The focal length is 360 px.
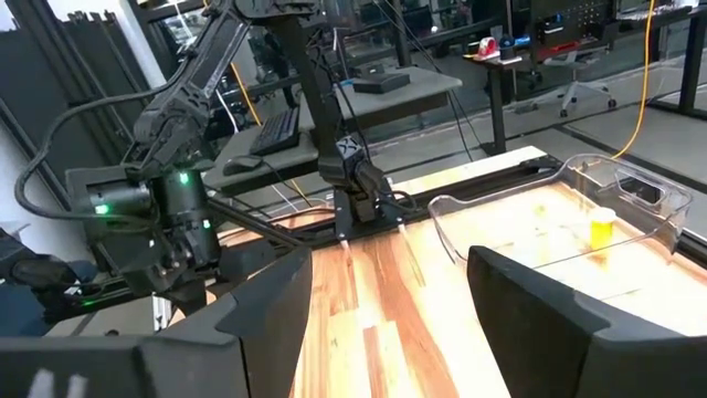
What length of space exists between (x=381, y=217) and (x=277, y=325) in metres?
0.597

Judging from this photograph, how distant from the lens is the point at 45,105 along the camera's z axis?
2.331 metres

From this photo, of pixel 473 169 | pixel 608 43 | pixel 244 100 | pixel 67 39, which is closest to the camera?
pixel 67 39

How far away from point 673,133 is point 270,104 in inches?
128.79

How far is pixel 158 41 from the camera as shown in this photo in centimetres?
339.3

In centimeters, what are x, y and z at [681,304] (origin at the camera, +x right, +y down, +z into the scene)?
(33.9, 11.3, 37.3)

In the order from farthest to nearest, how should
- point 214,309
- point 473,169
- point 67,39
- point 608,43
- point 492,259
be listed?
point 608,43
point 473,169
point 67,39
point 492,259
point 214,309

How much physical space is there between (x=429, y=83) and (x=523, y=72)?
291.5 cm

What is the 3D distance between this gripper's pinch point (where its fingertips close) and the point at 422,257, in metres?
0.464

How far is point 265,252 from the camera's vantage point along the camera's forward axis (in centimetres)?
40.7

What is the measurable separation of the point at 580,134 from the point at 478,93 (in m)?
1.112

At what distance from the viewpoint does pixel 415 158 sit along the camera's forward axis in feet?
10.377

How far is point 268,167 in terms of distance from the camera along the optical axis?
3.219 feet

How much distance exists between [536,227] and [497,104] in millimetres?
2243

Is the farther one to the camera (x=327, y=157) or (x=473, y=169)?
(x=473, y=169)

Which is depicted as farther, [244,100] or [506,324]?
[244,100]

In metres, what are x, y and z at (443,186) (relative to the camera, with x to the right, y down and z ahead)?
(0.170, -0.024, 0.726)

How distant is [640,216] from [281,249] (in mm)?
562

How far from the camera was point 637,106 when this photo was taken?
2.944 metres

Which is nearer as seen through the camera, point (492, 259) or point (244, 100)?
point (492, 259)

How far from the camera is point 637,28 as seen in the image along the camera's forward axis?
2033 millimetres

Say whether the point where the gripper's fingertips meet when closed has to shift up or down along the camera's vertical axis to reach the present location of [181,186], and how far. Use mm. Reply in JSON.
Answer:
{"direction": "up", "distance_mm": 32}

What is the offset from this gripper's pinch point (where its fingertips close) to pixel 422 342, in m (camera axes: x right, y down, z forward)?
(0.063, 0.151, 0.309)

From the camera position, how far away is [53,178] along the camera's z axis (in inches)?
91.68

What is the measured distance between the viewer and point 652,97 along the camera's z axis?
2.967 metres

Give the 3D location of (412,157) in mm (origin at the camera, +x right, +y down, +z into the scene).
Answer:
(474, -364, 3212)

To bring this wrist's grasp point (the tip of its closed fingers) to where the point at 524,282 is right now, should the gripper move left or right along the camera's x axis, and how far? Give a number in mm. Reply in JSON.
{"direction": "right", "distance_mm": 26}
